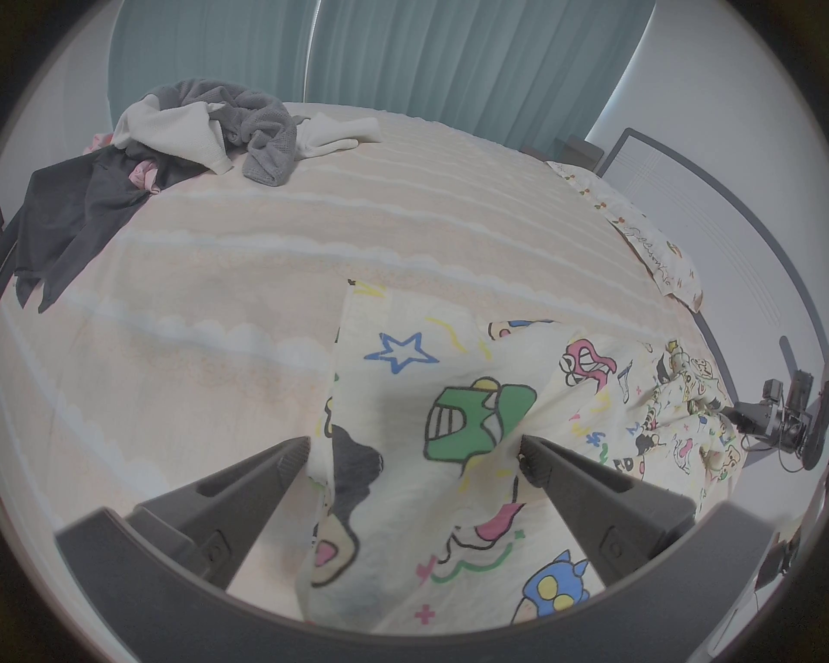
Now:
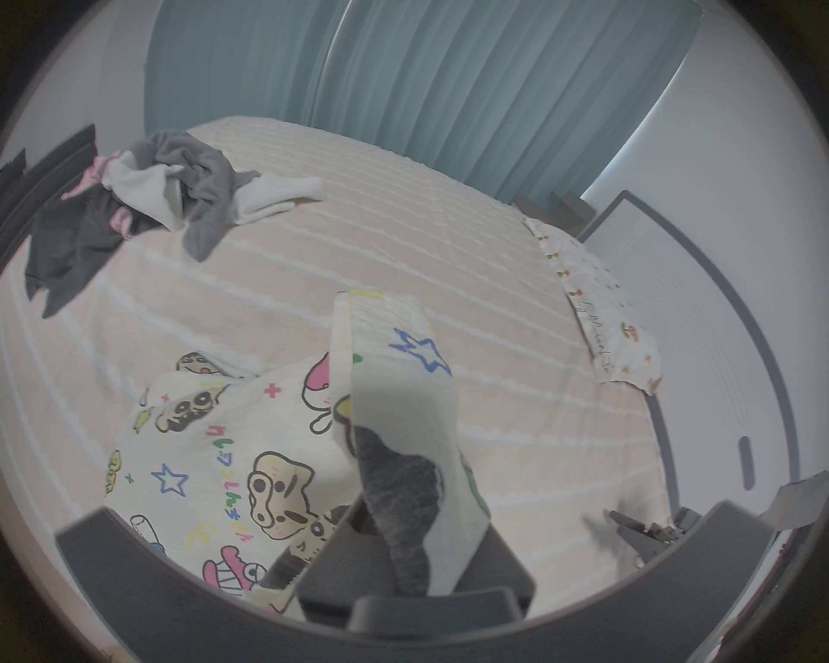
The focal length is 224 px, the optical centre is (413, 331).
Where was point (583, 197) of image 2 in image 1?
[587, 139]
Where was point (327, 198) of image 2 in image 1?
[382, 140]
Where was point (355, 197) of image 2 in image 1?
[407, 140]
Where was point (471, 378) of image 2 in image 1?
[601, 280]
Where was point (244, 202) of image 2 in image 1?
[308, 136]
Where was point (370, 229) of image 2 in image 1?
[444, 162]
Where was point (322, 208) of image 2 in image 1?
[385, 147]
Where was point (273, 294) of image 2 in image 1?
[401, 204]
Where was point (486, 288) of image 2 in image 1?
[561, 213]
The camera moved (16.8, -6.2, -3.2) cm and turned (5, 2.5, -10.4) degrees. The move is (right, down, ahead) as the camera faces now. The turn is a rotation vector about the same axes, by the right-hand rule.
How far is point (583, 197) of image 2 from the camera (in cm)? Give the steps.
Same point in image 1: (587, 139)
Lens distortion: too large to triangulate
Depth ≈ 105.8 cm
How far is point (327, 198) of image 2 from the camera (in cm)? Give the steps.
Same point in image 1: (382, 140)
Lens distortion: too large to triangulate
Depth ≈ 40.5 cm
